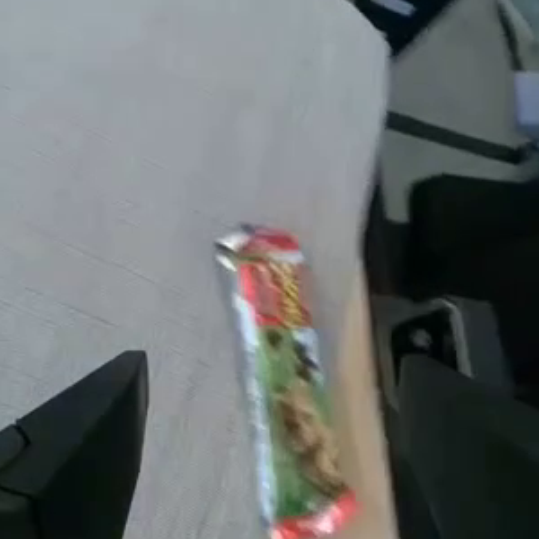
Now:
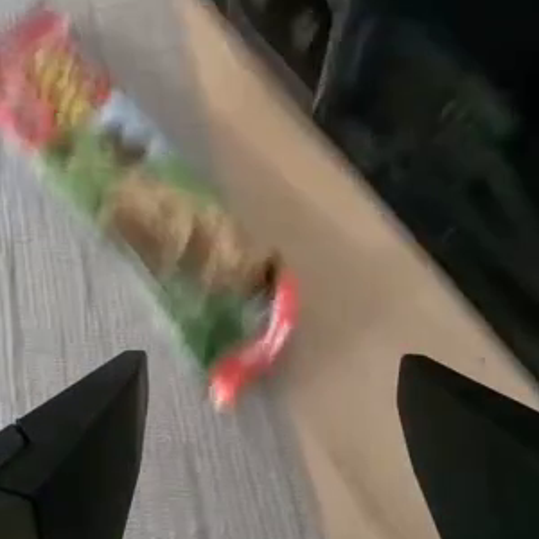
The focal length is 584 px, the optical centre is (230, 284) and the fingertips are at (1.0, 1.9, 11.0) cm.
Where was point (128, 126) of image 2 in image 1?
[310, 354]
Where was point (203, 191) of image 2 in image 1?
[327, 423]
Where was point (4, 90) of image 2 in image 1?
[256, 268]
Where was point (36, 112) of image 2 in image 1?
[269, 298]
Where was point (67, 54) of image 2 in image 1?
[296, 279]
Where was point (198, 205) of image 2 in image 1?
[325, 432]
